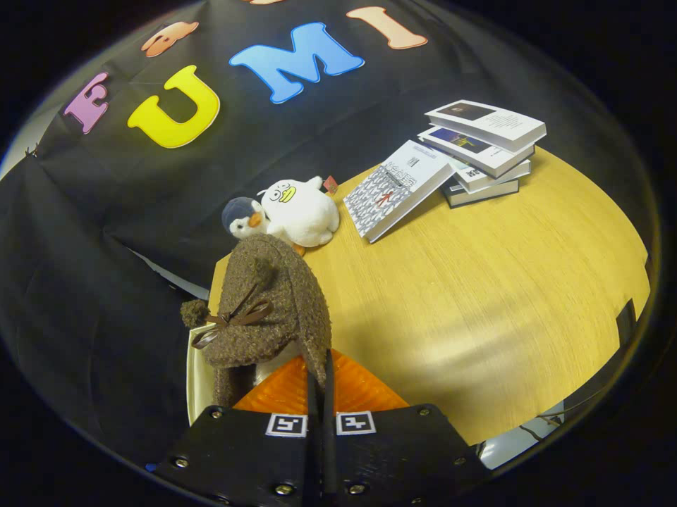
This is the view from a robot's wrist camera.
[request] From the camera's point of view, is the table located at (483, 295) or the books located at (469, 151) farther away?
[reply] The books.
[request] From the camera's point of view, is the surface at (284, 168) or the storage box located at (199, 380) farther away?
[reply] The surface at (284, 168).
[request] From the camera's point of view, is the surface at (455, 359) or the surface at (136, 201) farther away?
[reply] The surface at (136, 201).
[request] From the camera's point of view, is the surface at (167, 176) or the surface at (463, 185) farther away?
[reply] The surface at (167, 176).
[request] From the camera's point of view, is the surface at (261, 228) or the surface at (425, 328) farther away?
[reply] The surface at (261, 228).
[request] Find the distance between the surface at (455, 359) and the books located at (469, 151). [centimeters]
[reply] 42.9 centimetres.
